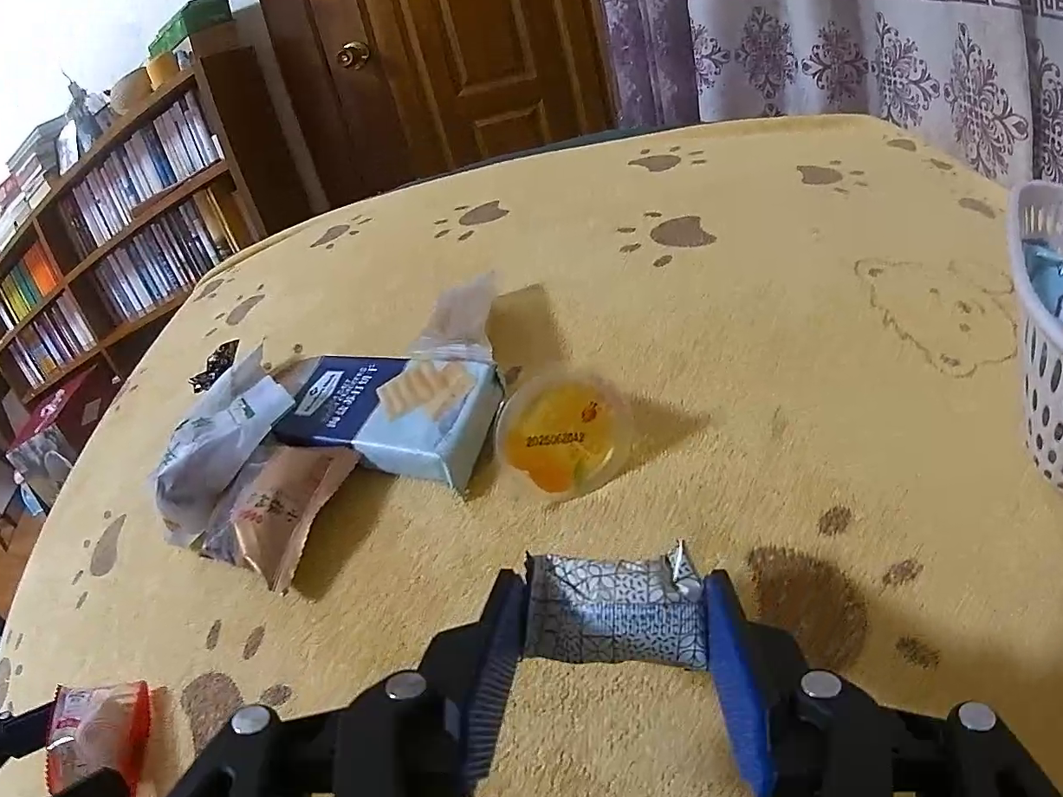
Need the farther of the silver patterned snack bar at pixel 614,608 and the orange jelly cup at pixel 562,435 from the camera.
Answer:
My answer is the orange jelly cup.
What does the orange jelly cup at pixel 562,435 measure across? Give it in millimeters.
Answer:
Close to 46 mm.
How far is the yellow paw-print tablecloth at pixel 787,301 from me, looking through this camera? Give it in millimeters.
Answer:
Close to 237 mm.
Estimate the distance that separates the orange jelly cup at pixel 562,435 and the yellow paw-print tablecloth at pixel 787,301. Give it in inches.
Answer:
Looks like 5.4 in.
